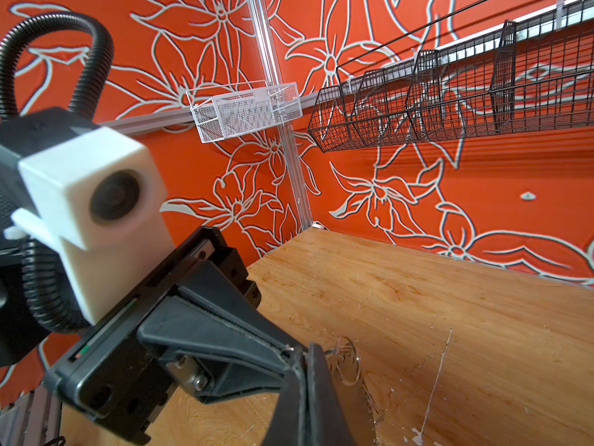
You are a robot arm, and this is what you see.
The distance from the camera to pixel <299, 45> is 682 millimetres.
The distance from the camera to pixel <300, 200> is 925 millimetres.
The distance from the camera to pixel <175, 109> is 644 millimetres.
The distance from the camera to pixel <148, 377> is 131 millimetres.
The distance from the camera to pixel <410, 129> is 539 millimetres.
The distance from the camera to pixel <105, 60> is 122 millimetres.
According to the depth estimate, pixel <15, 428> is 461 millimetres from the camera.
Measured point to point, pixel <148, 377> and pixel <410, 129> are 587 millimetres apart.
